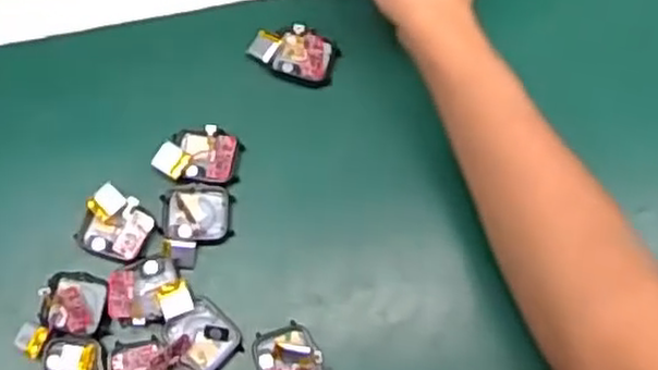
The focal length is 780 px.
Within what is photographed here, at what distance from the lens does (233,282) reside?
500 mm

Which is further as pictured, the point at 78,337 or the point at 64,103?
the point at 64,103

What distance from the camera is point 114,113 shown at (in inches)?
20.34

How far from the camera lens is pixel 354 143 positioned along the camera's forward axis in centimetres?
53.1

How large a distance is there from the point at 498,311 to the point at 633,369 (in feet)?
0.322

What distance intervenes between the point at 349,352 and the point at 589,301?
0.146 meters

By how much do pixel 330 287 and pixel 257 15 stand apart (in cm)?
19.4

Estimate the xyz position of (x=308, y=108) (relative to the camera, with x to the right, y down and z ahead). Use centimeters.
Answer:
(-1.4, -5.2, 53.2)

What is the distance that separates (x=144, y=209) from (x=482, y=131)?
21.5cm

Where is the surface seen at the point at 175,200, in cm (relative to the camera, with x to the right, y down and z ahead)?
(-9.9, 1.0, 50.1)

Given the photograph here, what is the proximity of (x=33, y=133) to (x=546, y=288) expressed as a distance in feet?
1.116

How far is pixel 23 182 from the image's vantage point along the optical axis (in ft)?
1.658

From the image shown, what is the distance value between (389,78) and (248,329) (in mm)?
195

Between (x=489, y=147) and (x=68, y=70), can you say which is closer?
(x=489, y=147)

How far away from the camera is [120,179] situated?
0.504 meters

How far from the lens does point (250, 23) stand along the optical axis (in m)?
0.540

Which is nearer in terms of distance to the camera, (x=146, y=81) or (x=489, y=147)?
(x=489, y=147)

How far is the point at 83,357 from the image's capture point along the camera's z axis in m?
0.469

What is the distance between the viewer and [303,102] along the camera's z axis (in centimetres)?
53.2

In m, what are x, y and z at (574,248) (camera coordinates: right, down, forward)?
(0.132, 0.034, 0.436)

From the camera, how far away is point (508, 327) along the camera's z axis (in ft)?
1.619
